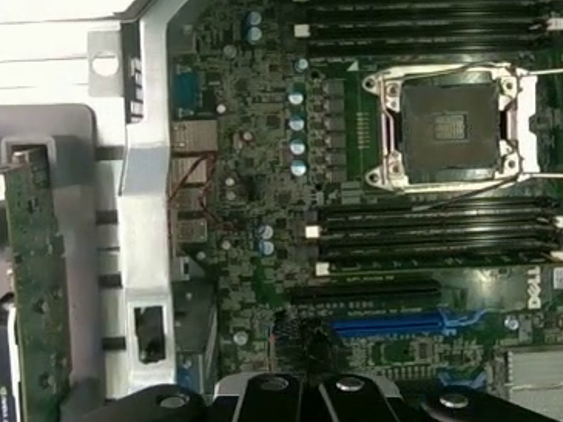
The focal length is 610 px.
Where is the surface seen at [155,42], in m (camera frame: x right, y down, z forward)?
(-0.046, -0.062, 0.217)

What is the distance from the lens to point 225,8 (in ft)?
1.133

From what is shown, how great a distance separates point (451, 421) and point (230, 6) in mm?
294

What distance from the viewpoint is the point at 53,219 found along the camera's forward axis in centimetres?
34.1

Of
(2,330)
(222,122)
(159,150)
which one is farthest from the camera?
(222,122)

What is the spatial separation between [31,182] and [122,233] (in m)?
0.129

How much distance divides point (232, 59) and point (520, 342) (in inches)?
9.65

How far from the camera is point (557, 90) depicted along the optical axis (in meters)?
0.361

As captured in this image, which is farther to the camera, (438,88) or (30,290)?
(438,88)

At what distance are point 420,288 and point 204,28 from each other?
200 mm

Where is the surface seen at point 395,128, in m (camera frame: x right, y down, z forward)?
(0.067, -0.049, 0.357)

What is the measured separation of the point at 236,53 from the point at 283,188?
8.4cm

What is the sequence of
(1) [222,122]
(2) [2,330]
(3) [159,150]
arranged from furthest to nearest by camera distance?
1. (1) [222,122]
2. (2) [2,330]
3. (3) [159,150]

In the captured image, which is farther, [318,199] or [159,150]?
[318,199]

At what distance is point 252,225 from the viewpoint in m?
0.362

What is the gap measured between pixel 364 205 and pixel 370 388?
252mm

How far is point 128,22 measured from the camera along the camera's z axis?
0.709ft

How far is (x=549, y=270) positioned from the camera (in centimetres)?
37.5

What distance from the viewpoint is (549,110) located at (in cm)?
36.2

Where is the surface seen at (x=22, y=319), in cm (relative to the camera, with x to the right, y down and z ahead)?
(-12.7, 5.3, 30.2)

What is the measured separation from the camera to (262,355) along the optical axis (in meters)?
0.374

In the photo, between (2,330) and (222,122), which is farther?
(222,122)

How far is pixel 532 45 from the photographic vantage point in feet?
1.160
